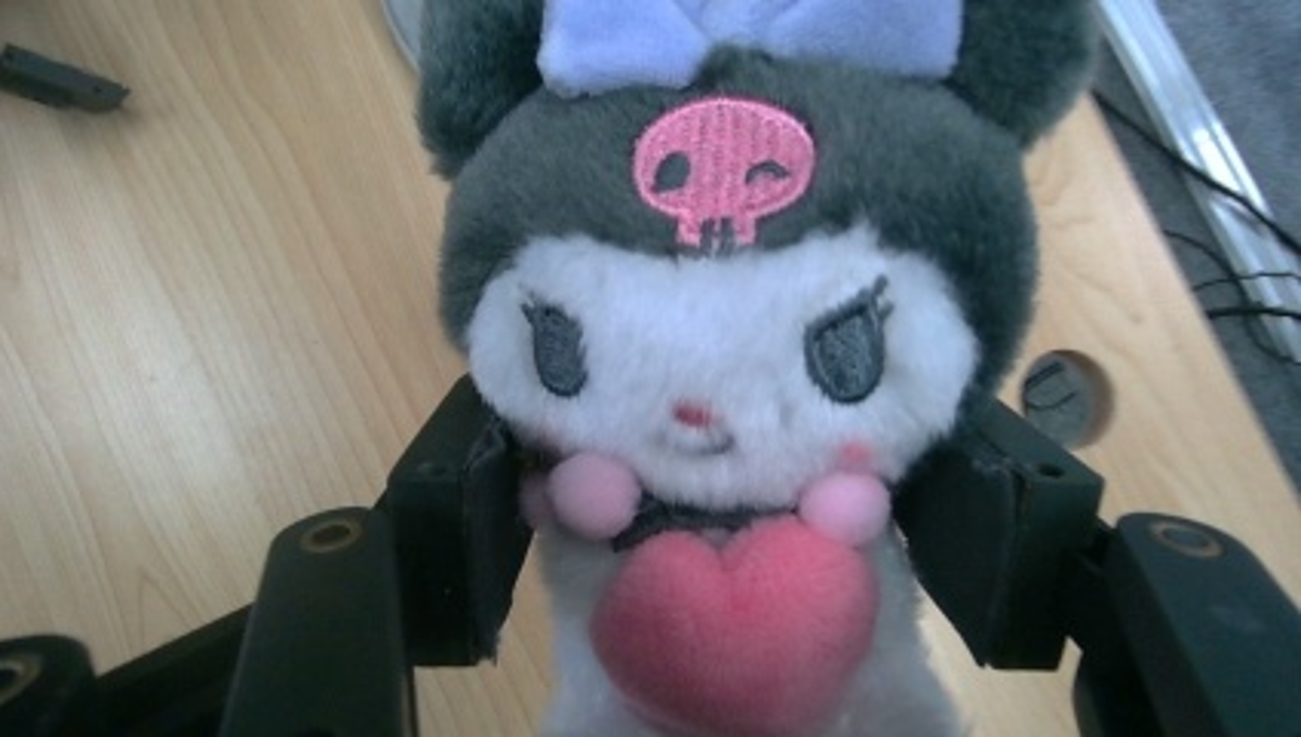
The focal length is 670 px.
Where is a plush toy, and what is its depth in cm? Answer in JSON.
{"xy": [737, 237], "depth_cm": 6.7}
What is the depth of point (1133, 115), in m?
1.014
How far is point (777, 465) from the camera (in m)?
0.073
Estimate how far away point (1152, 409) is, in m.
0.323
